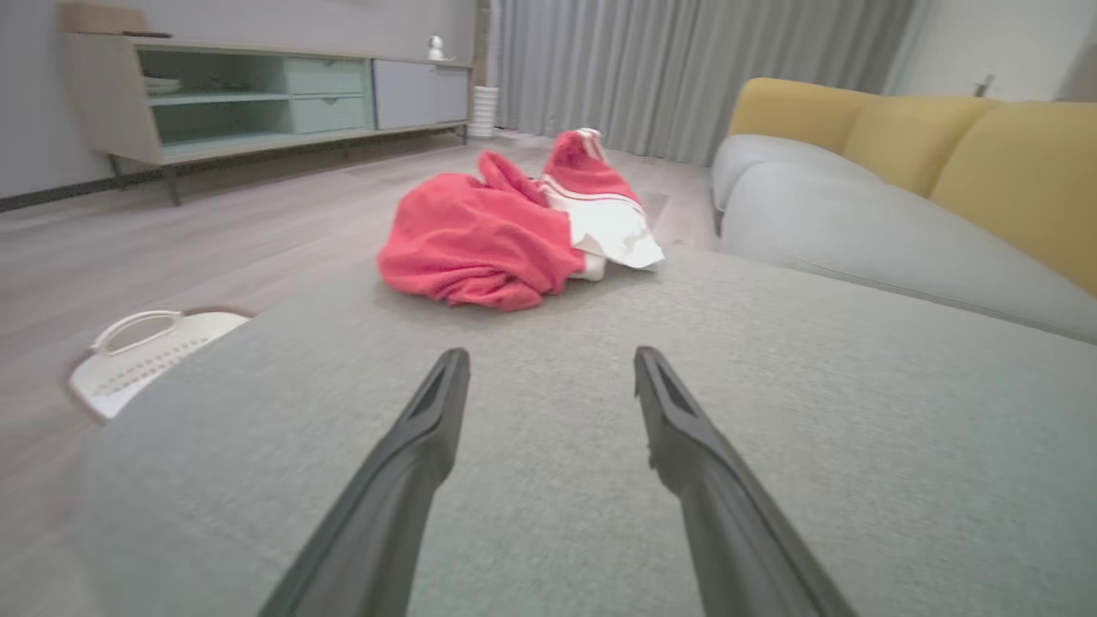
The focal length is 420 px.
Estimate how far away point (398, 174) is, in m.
2.069
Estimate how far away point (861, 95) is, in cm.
228.2
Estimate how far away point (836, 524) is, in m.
0.186
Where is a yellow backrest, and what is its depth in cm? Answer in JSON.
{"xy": [908, 131], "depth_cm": 159.0}
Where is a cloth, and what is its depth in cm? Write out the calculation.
Pixel: (477, 249)
Edges: (393, 287), (550, 208)
Apparent size = sqrt((550 - 393)^2 + (287 - 208)^2) = 176 px
Actual size ≈ 13.7 cm
Distance = focal length * actual size / apparent size = 420 * 13.7 / 176 = 32.7 cm
